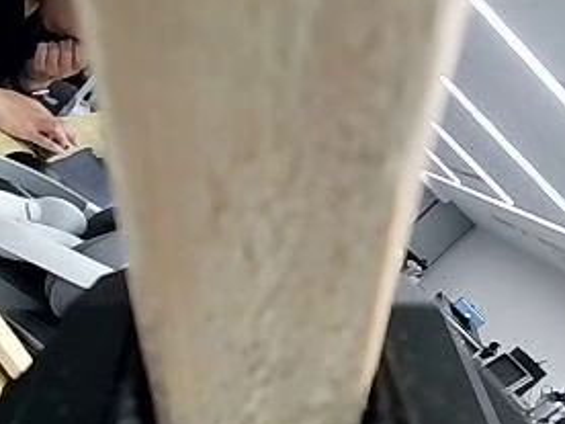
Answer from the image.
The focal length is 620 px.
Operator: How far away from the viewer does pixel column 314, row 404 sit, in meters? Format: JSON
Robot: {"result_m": 0.063}
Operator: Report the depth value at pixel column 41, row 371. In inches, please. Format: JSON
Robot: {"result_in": 2.5}
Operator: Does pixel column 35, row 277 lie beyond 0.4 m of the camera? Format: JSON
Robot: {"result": true}
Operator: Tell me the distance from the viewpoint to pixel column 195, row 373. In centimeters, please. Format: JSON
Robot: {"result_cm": 6.0}
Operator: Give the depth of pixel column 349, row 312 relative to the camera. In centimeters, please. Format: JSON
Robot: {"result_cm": 5.6}
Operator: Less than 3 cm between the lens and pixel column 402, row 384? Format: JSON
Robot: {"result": false}
